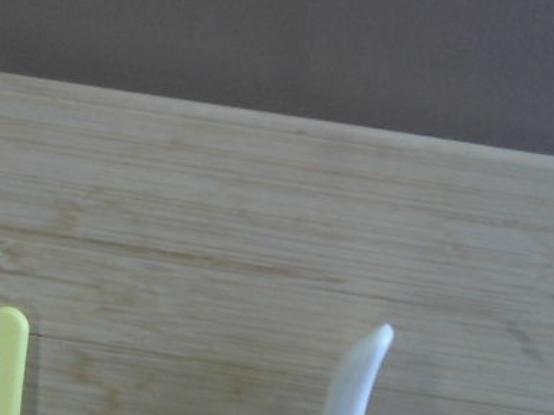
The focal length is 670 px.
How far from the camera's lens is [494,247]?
16.7 cm

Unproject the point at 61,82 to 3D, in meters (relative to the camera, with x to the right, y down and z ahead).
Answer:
(-0.053, -0.031, 0.165)

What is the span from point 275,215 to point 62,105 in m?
0.059

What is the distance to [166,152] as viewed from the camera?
0.165m

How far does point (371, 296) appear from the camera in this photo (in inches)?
6.56

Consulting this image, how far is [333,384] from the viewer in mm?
167

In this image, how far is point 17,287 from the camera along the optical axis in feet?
0.543

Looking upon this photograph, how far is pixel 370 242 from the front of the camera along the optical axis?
0.166m

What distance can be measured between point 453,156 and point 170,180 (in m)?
0.070

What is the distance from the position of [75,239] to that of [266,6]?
0.079 meters

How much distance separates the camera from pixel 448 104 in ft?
0.593

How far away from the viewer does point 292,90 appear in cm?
18.0

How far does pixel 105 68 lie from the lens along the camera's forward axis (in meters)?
0.180

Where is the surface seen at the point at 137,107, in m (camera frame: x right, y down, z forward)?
(-0.034, -0.025, 0.164)

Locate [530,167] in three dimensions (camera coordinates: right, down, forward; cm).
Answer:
(6.3, -1.0, 16.6)

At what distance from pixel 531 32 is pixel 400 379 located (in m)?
0.099

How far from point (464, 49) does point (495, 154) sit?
0.108 ft
